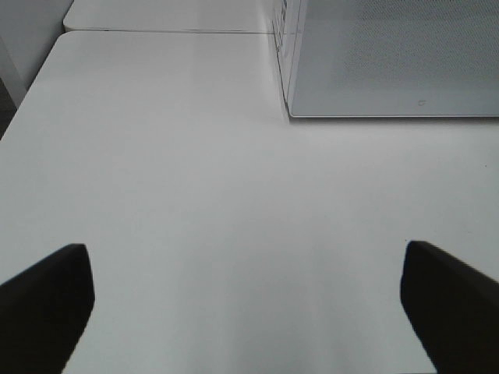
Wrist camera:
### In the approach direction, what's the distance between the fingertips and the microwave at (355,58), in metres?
Still 0.357 metres.

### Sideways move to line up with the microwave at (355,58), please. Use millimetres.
Looks like 129 millimetres right.

